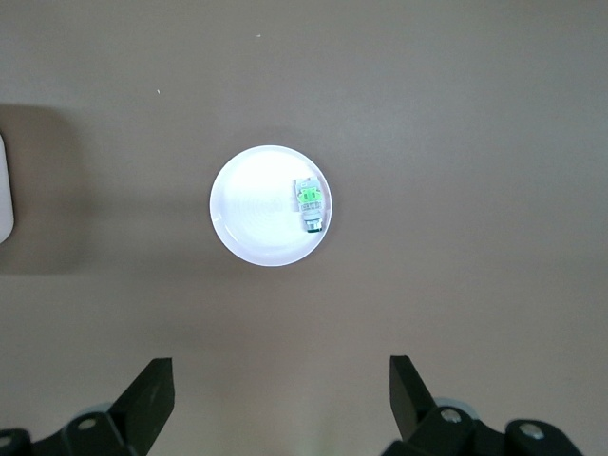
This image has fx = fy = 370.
Measured in 3D, the distance from the block at <310, 203> to the plate at <252, 204> is 3.6 inches.
Measured in 3D, the distance from the surface at <446, 221> to the surface at <47, 71> is 25.1 inches.
Measured in 3D, the distance from the surface at <190, 289> to the surface at <458, 426> is 21.5 inches.
Measured in 3D, the distance from the surface at <271, 148> to the surface at <48, 408> is 22.8 inches.
From the look of it, the block at <310, 203> is 21.4 inches from the camera.
From the look of it, the surface at <48, 408> is 24.5 inches from the camera.
The distance between the camera and the plate at <252, 204> comes out to 22.4 inches.
